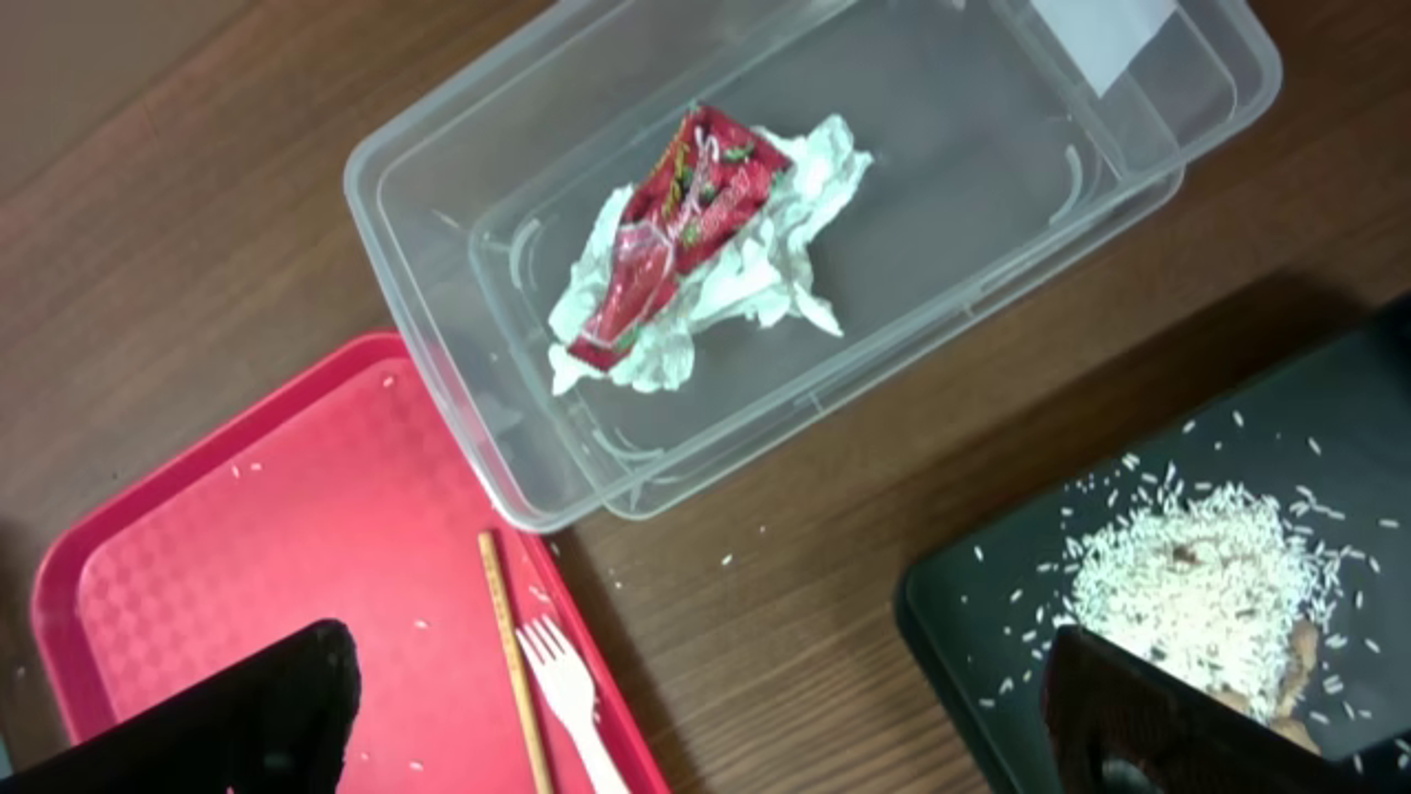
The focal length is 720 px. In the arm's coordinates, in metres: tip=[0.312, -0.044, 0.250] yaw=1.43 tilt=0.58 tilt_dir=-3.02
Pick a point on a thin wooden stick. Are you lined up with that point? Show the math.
Thin wooden stick: at (488, 537)
Where the gripper would land: (790, 533)
Error right in the image ≈ -0.156 m
Error up in the image ≈ -0.004 m
Image right, in the arm's axes = (cos(yaw), sin(yaw)) = (cos(1.43), sin(1.43)) = (0.140, 0.990)
Image up, in the arm's axes = (-sin(yaw), cos(yaw)) = (-0.990, 0.140)
Move = error right × image right + error up × image up = -0.156 × (0.140, 0.990) + (-0.004) × (-0.990, 0.140) = (-0.018, -0.155) m
Goal = tip + move = (0.312, -0.044) + (-0.018, -0.155) = (0.294, -0.199) m
Distance to move = √((-0.018)² + (-0.155)²) = 0.156 m
Lined up (within 0.02 m)? 0.156 ≥ 0.02, so no
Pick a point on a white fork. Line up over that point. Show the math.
White fork: at (556, 662)
Where the gripper would land: (790, 533)
Error right in the image ≈ -0.116 m
Error up in the image ≈ -0.065 m
Image right, in the arm's axes = (cos(yaw), sin(yaw)) = (cos(1.43), sin(1.43)) = (0.140, 0.990)
Image up, in the arm's axes = (-sin(yaw), cos(yaw)) = (-0.990, 0.140)
Move = error right × image right + error up × image up = -0.116 × (0.140, 0.990) + (-0.065) × (-0.990, 0.140) = (0.048, -0.124) m
Goal = tip + move = (0.312, -0.044) + (0.048, -0.124) = (0.360, -0.168) m
Distance to move = √(0.048² + (-0.124)²) = 0.133 m
Lined up before the move (within 0.02 m)? 0.133 ≥ 0.02, so no
